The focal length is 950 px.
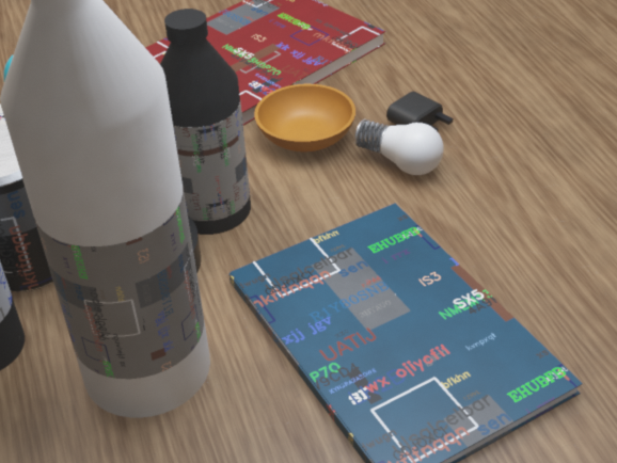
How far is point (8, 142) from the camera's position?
69.0 cm

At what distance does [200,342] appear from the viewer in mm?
636

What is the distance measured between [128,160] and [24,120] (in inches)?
2.22

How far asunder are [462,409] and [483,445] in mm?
26

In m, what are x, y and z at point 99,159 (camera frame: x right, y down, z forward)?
(-0.109, -0.038, 0.496)

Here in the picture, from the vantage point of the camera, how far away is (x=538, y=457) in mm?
601

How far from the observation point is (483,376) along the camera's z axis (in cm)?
63.7

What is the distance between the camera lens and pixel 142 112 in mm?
496

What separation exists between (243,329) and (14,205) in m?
0.185

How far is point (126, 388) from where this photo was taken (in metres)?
0.618

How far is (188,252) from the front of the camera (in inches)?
23.12

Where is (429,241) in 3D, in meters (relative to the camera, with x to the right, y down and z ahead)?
(0.095, 0.008, 0.739)

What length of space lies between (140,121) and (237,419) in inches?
9.10

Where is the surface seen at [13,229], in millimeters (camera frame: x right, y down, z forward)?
(-212, -1, 686)

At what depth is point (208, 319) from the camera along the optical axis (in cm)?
70.2

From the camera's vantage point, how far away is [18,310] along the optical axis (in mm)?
716
